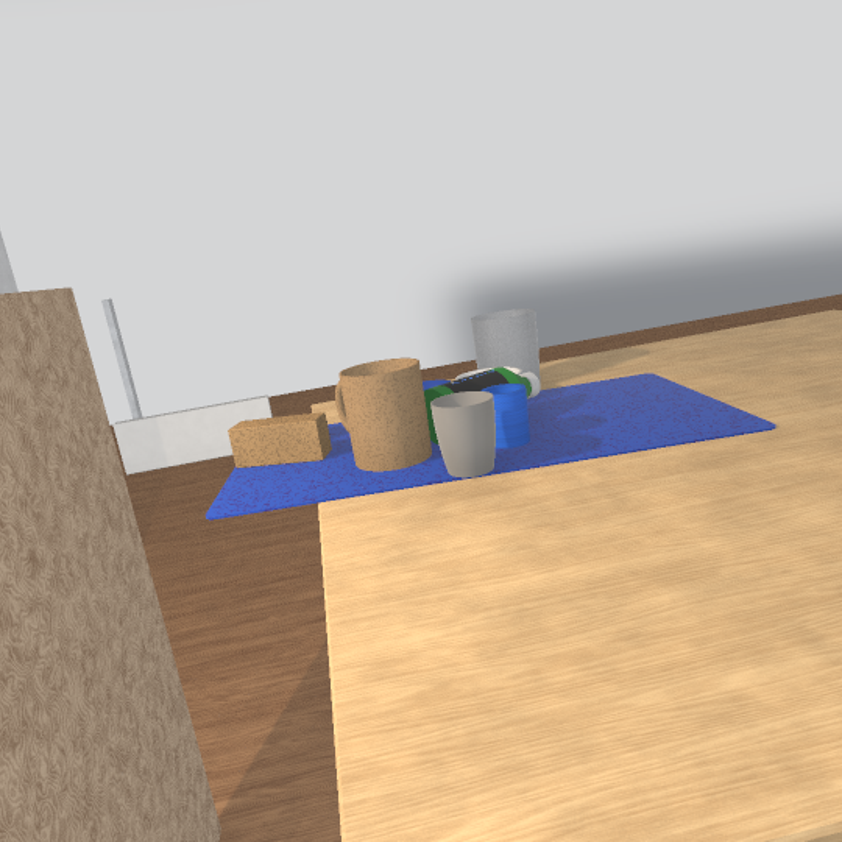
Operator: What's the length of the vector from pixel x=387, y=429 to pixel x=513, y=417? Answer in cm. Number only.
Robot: 12.7
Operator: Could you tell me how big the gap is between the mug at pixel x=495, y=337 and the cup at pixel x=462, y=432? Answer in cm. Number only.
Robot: 25.4
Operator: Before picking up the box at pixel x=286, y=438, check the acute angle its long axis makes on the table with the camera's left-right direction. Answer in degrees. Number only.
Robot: 8
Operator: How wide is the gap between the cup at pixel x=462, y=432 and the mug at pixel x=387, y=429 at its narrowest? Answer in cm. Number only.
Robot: 3.2
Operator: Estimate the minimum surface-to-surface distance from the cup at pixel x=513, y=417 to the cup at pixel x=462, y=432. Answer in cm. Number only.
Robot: 3.0
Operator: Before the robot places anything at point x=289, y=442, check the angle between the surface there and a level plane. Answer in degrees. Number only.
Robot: 90
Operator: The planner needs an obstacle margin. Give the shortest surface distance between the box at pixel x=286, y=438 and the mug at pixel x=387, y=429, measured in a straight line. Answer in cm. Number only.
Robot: 1.7
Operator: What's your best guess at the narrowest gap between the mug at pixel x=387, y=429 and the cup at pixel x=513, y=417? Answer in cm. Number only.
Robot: 5.8
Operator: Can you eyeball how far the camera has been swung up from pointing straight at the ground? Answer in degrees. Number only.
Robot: 75
